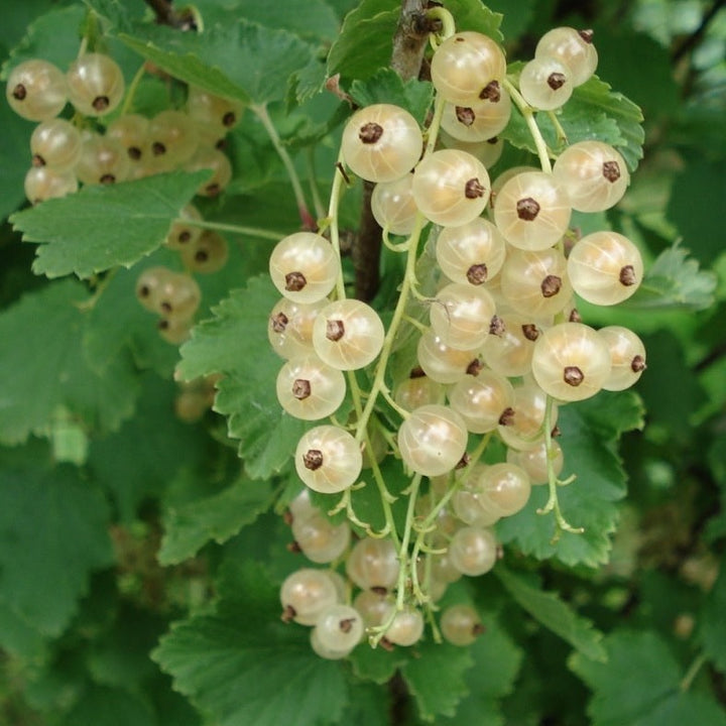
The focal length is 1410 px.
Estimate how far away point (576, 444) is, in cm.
23.3
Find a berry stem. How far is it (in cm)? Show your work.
Pixel: (554, 481)
Edge pixels: (548, 396), (559, 538)
Apparent size = √((559 − 548)² + (538 − 396)²) = 142 px
True size ≈ 1.8 cm
Distance = focal length × true size / apparent size = 1410 × 1.8 / 142 = 17.9 cm
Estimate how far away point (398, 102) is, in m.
0.181
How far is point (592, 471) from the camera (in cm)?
23.0
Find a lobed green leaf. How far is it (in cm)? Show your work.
Pixel: (105, 224)
Edge pixels: (24, 240), (208, 175)
Apparent size = √((208 − 24)² + (240 − 175)²) = 195 px
True size ≈ 3.0 cm
Distance = focal length × true size / apparent size = 1410 × 3.0 / 195 = 21.7 cm
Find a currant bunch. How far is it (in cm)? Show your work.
Pixel: (455, 331)
Edge pixels: (344, 653), (556, 28)
Apparent size = √((556 − 344)² + (653 − 28)²) = 660 px
True size ≈ 8.4 cm
Distance = focal length × true size / apparent size = 1410 × 8.4 / 660 = 17.9 cm
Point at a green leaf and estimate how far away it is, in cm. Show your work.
Pixel: (245, 376)
Edge pixels: (227, 299), (269, 475)
Apparent size = √((269 − 227)² + (475 − 299)²) = 181 px
True size ≈ 2.6 cm
Distance = focal length × true size / apparent size = 1410 × 2.6 / 181 = 20.3 cm
